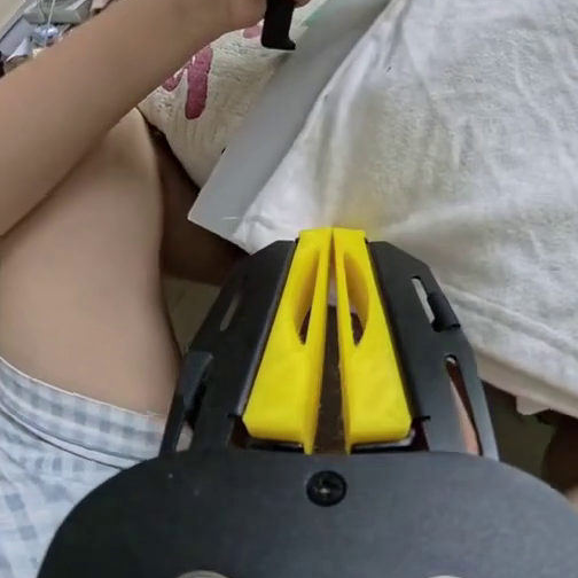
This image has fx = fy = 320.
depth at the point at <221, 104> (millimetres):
278
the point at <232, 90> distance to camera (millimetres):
272
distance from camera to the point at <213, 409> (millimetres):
68
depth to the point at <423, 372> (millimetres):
69
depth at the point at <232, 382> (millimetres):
73
